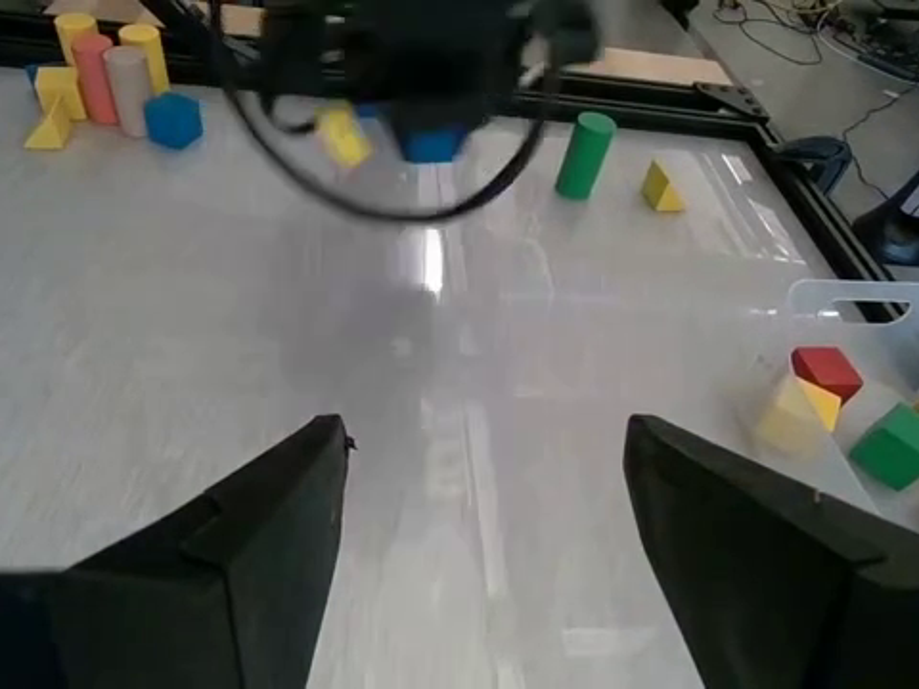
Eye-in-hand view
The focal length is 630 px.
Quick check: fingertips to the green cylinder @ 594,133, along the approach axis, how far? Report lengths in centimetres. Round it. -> 41 centimetres.
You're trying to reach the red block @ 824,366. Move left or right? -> Right.
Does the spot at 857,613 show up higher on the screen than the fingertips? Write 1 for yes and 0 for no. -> 0.
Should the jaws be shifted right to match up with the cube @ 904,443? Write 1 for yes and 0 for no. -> 1
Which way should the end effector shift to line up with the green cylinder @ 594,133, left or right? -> Right.
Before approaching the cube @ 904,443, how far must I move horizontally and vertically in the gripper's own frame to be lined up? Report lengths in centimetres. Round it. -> 26 centimetres right; 11 centimetres down.
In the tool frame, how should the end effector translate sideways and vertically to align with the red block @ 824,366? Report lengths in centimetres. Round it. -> 23 centimetres right; 8 centimetres down.
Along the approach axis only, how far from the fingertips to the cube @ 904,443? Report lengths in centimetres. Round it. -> 20 centimetres.
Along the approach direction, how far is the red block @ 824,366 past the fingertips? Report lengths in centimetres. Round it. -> 24 centimetres.
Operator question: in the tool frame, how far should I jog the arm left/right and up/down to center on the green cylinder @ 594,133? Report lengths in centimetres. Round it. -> 12 centimetres right; 4 centimetres up.
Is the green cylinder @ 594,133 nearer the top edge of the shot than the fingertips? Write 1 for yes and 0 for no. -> 1.
